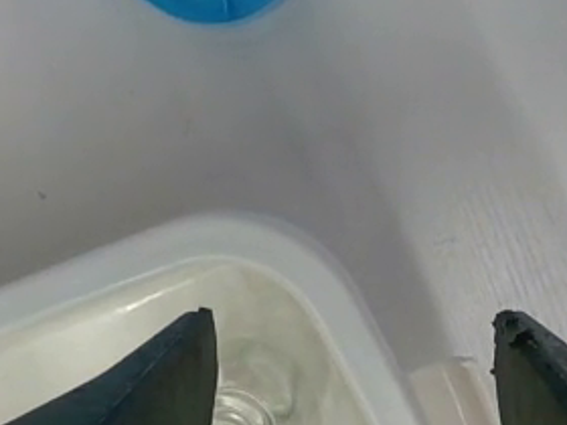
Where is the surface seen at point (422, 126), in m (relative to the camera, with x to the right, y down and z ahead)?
(0.069, -0.042, 0.385)

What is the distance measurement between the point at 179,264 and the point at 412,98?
0.657 ft

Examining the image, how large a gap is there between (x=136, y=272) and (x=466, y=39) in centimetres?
22.6

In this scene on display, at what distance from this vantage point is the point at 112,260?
226 millimetres

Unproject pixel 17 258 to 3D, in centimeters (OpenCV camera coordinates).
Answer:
(-13.5, 2.4, 41.8)

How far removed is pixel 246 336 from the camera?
1.321 ft

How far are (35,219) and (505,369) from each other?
0.33m

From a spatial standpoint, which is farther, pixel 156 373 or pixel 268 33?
pixel 268 33

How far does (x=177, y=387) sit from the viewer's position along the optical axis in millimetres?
117

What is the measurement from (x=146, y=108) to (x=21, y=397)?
16.4 cm

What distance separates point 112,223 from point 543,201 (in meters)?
0.22

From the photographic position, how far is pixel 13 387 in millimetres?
421

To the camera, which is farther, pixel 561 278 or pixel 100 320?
pixel 100 320

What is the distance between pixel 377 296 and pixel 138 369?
0.950ft

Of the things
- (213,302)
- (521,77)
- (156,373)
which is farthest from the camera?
(213,302)

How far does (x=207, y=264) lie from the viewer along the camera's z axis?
221 millimetres

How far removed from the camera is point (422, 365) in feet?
1.29

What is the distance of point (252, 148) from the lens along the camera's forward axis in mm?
397

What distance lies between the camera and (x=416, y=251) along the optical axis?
0.39 meters

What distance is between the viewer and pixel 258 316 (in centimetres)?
40.1

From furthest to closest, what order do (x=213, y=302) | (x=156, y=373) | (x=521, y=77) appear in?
1. (x=213, y=302)
2. (x=521, y=77)
3. (x=156, y=373)

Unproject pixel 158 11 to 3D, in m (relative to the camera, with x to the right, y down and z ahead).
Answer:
(-0.060, -0.099, 0.399)

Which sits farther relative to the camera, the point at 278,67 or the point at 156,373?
the point at 278,67
